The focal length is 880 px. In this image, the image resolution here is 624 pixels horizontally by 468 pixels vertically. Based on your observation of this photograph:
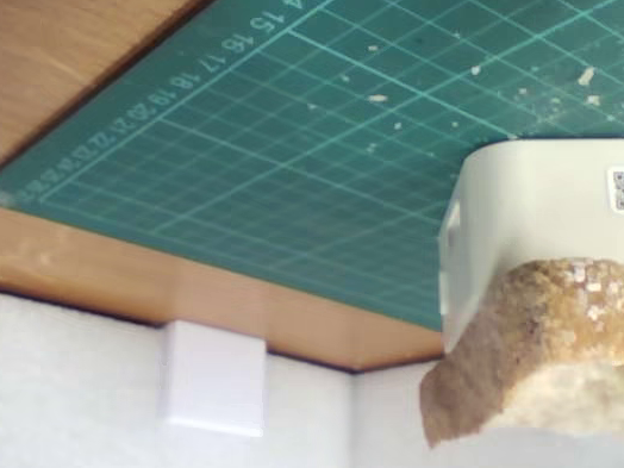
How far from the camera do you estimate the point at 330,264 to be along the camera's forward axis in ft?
1.554

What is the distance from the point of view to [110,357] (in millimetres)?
561

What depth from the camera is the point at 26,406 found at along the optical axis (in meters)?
0.513

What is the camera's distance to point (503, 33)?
27.4cm

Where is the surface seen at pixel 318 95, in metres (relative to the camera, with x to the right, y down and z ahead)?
(0.002, -0.049, 0.310)

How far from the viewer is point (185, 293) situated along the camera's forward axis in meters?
0.536

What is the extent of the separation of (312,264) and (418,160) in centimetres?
13.6

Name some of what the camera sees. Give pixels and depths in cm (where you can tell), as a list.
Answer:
- bread (565, 363)
- mat (303, 79): 30.0 cm

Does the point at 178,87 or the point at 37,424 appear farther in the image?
the point at 37,424

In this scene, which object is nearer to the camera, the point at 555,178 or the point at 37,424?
the point at 555,178

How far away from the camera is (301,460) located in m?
0.645

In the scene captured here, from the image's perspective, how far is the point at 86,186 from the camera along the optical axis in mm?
383

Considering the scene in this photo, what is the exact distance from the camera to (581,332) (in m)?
0.266

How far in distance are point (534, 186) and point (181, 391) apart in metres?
0.328

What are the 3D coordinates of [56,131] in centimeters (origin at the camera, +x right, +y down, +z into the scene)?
(-10.0, -4.0, 33.5)

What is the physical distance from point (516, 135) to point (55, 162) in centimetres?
18.4

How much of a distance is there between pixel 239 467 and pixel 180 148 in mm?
325

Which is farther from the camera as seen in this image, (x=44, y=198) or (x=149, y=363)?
(x=149, y=363)
